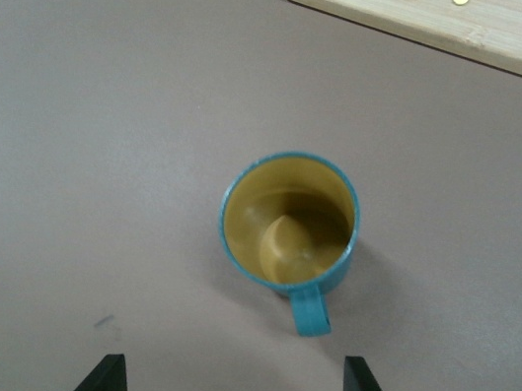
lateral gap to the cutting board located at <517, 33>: right: 22 centimetres
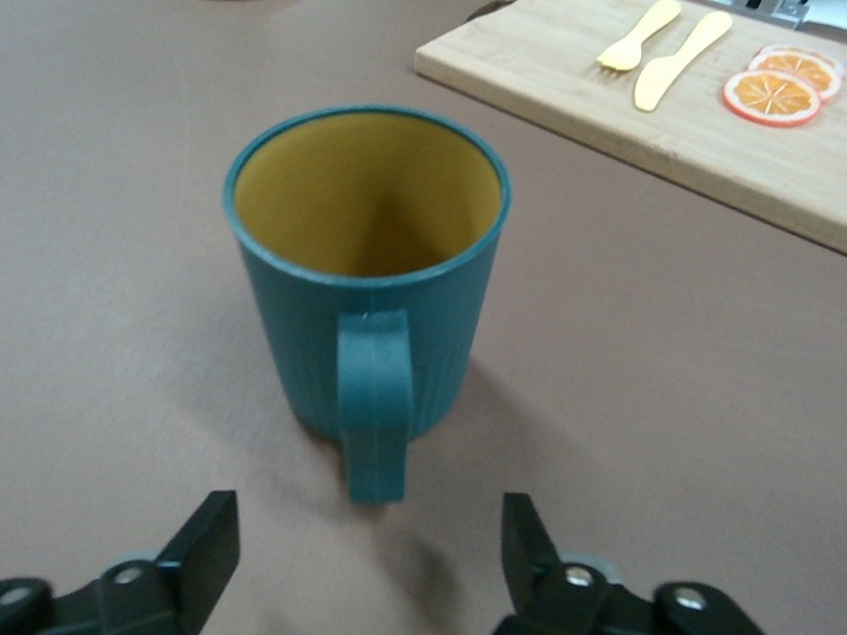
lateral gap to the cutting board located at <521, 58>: right: 9 centimetres
